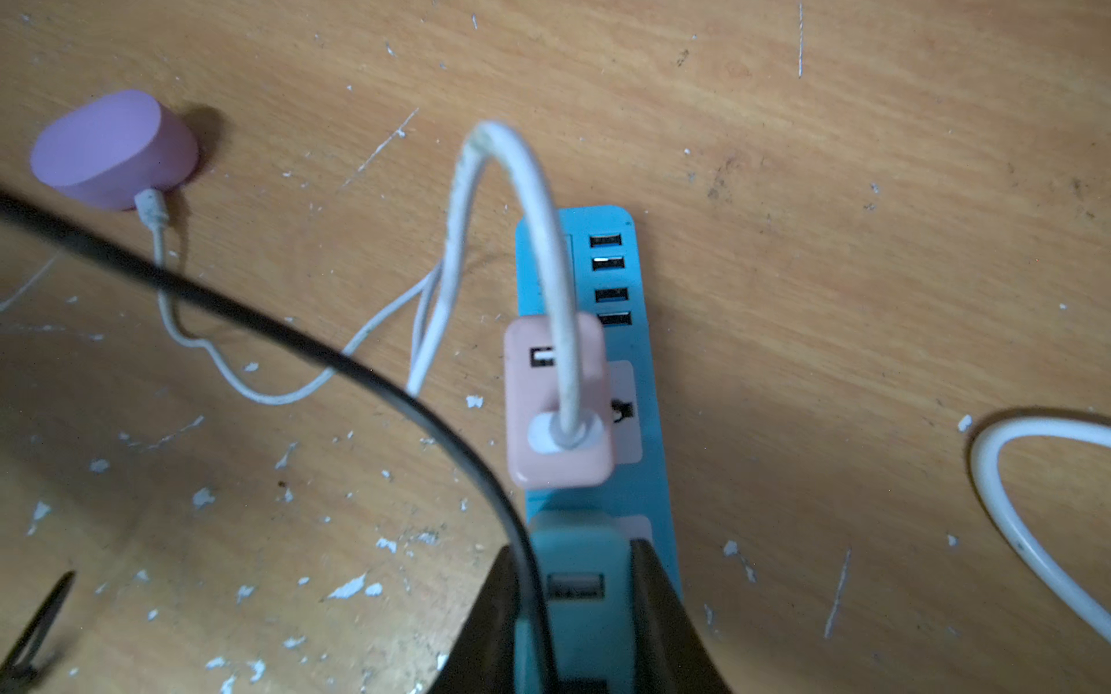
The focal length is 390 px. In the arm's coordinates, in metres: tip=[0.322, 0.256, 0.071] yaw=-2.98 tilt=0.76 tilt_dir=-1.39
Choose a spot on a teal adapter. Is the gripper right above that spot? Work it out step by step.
Teal adapter: pixel (575, 606)
Where the gripper would land: (565, 565)
Offset right in the picture ~ 0.002 m
Offset up in the picture ~ -0.004 m
Picture right, in the arm's axes = (cos(yaw), sin(yaw)) = (cos(-2.98), sin(-2.98)) = (-0.987, -0.161)
Picture up, in the arm's axes = (-sin(yaw), cos(yaw)) = (0.161, -0.987)
Move = offset right * picture right + offset up * picture up = 0.002 * (-0.987, -0.161) + (-0.004) * (0.161, -0.987) = (-0.003, 0.004) m
Target = tip + move = (0.322, 0.256) + (-0.003, 0.004) = (0.319, 0.260) m
Length of the move = sqrt((-0.003)**2 + 0.004**2) = 0.005 m
Lined up (within 0.02 m)? 0.005 < 0.02, so yes
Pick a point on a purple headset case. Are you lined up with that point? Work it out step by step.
Purple headset case: pixel (115, 150)
Where the gripper would land: (565, 565)
Offset right in the picture ~ -0.209 m
Offset up in the picture ~ 0.151 m
Picture right, in the arm's axes = (cos(yaw), sin(yaw)) = (cos(-2.98), sin(-2.98)) = (-0.987, -0.161)
Picture up, in the arm's axes = (-sin(yaw), cos(yaw)) = (0.161, -0.987)
Move = offset right * picture right + offset up * picture up = -0.209 * (-0.987, -0.161) + 0.151 * (0.161, -0.987) = (0.231, -0.115) m
Target = tip + move = (0.322, 0.256) + (0.231, -0.115) = (0.553, 0.141) m
Length of the move = sqrt(0.231**2 + (-0.115)**2) = 0.258 m
Lined up (within 0.02 m)? 0.258 >= 0.02, so no
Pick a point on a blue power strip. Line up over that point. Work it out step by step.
Blue power strip: pixel (638, 336)
Where the gripper would land: (565, 565)
Offset right in the picture ~ 0.026 m
Offset up in the picture ~ 0.065 m
Picture right, in the arm's axes = (cos(yaw), sin(yaw)) = (cos(-2.98), sin(-2.98)) = (-0.987, -0.161)
Picture up, in the arm's axes = (-sin(yaw), cos(yaw)) = (0.161, -0.987)
Move = offset right * picture right + offset up * picture up = 0.026 * (-0.987, -0.161) + 0.065 * (0.161, -0.987) = (-0.015, -0.068) m
Target = tip + move = (0.322, 0.256) + (-0.015, -0.068) = (0.307, 0.188) m
Length of the move = sqrt((-0.015)**2 + (-0.068)**2) = 0.070 m
Already lined up (within 0.02 m)? 0.070 >= 0.02, so no
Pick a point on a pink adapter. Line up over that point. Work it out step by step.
Pink adapter: pixel (541, 385)
Where the gripper would land: (565, 565)
Offset right in the picture ~ -0.005 m
Offset up in the picture ~ 0.038 m
Picture right, in the arm's axes = (cos(yaw), sin(yaw)) = (cos(-2.98), sin(-2.98)) = (-0.987, -0.161)
Picture up, in the arm's axes = (-sin(yaw), cos(yaw)) = (0.161, -0.987)
Move = offset right * picture right + offset up * picture up = -0.005 * (-0.987, -0.161) + 0.038 * (0.161, -0.987) = (0.011, -0.037) m
Target = tip + move = (0.322, 0.256) + (0.011, -0.037) = (0.333, 0.219) m
Length of the move = sqrt(0.011**2 + (-0.037)**2) = 0.039 m
Already lined up (within 0.02 m)? 0.039 >= 0.02, so no
